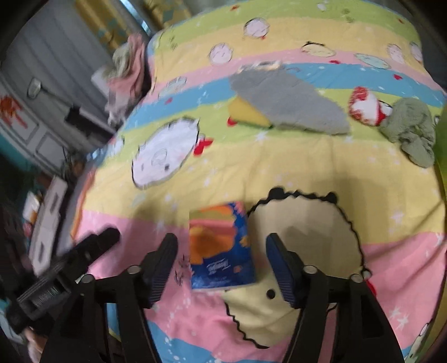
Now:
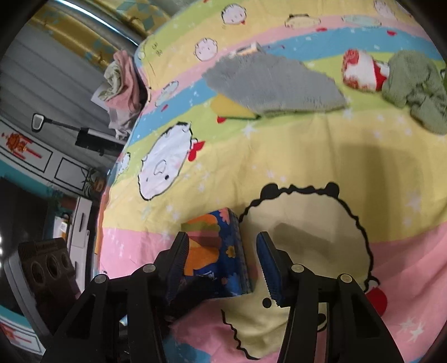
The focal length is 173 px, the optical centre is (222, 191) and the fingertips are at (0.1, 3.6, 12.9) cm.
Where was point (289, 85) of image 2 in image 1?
[307, 105]
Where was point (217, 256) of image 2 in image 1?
[231, 245]
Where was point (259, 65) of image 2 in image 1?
[282, 82]
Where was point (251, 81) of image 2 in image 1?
[273, 94]
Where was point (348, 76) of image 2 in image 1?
[355, 109]
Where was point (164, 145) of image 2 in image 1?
[166, 136]
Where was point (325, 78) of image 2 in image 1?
[336, 106]
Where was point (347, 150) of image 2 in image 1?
[347, 169]
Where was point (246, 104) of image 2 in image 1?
[266, 113]
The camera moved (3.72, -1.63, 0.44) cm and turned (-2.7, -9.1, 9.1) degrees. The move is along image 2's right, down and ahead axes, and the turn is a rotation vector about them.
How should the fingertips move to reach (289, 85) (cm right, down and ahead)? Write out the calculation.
In image 1: (307, 105)
Lens distortion: too large to triangulate
Depth ≈ 13.6 cm
Right of the camera ≈ 6.6 cm
Down from the camera ≈ -10.4 cm
From the fingertips = (right, down, depth) - fingertips = (6.6, -10.4, 13.6) - (0.1, 3.6, 12.9) = (6.5, -14.0, 0.7) cm
Between the fingers? no
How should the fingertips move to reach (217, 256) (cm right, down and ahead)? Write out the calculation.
In image 1: (231, 245)
Lens distortion: small
Without the rotation = (231, 245) rotated by (2.7, 9.1, -9.1) degrees = (267, 233)
Shift in x = 267 - 217 = 50 px
Pixels from centre = 267 - 222 = 45 px
Depth = (focal length × move right - pixels from centre × move ahead) / shift = (173 × 3.72 - 45 × 0.44) / 50 = (643.56 - 19.8) / 50 = 623.76 / 50 = 12.5 cm
Right of the camera ≈ -0.4 cm
Down from the camera ≈ 5.0 cm
From the fingertips = (right, down, depth) - fingertips = (-0.4, 5.0, 12.5) - (0.1, 3.6, 12.9) = (-0.5, 1.4, -0.4) cm
Between the fingers? maybe
